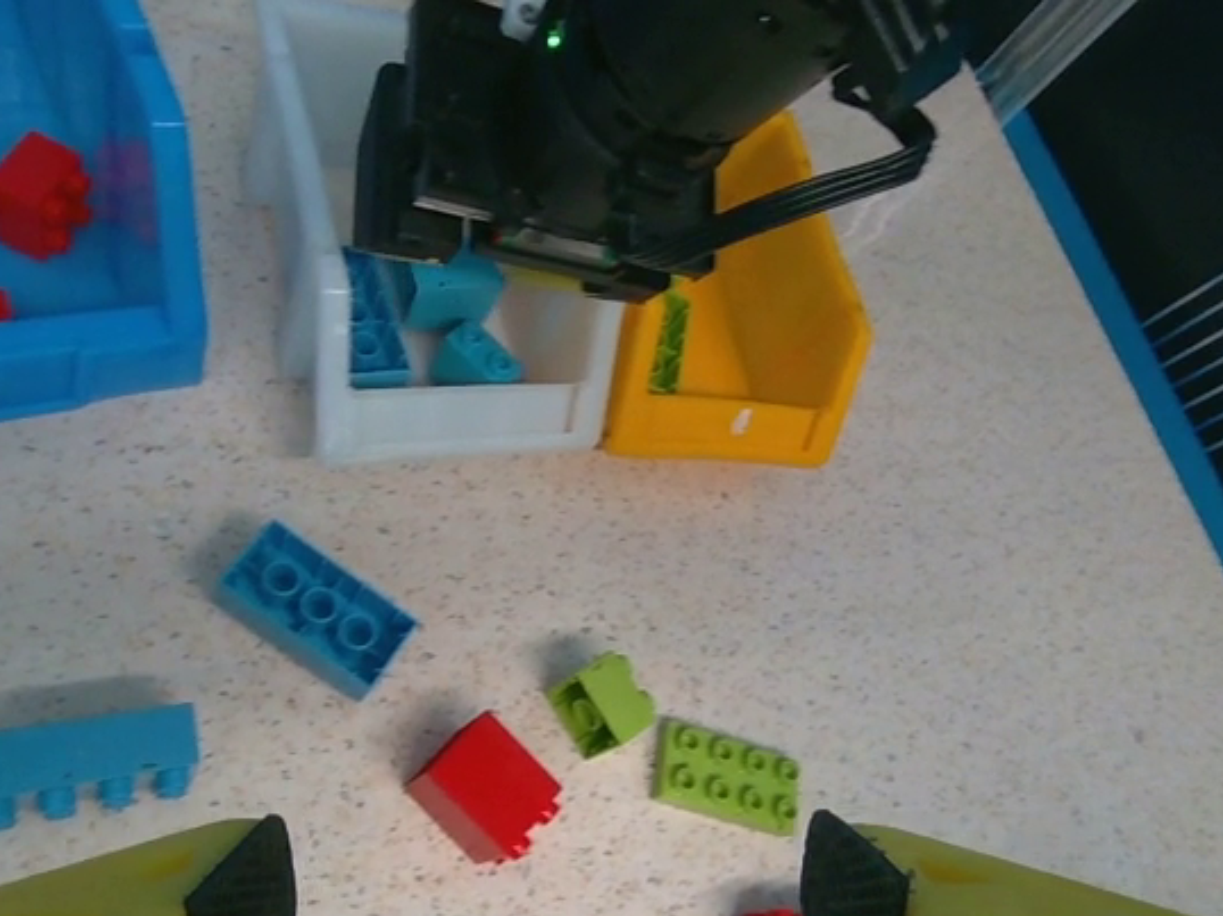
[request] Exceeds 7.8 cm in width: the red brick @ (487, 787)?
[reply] No.
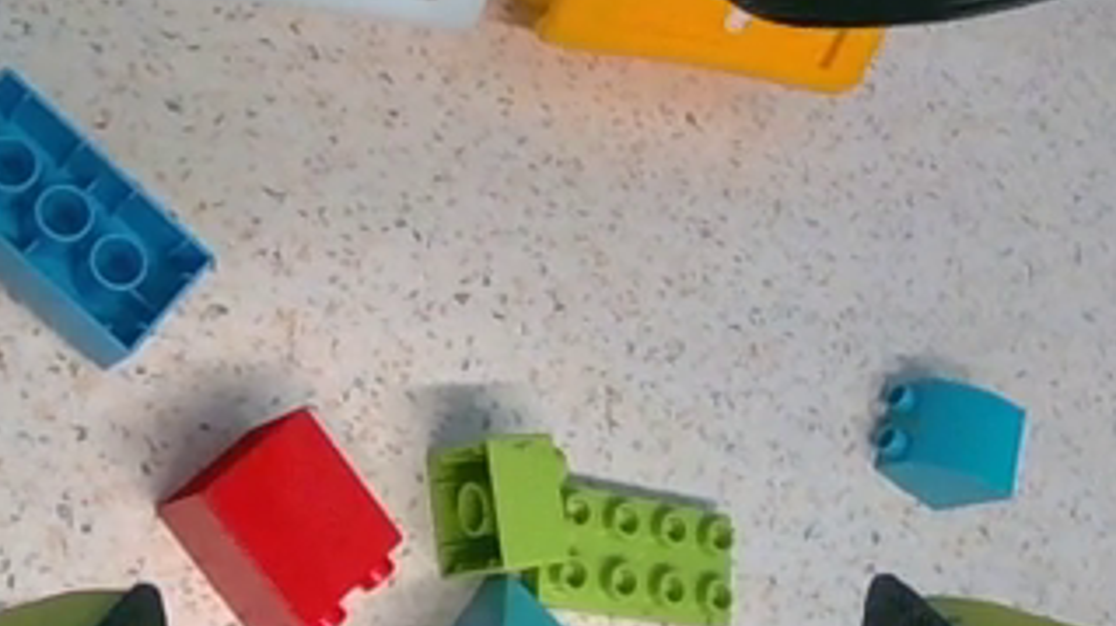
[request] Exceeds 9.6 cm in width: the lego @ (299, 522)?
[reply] No.
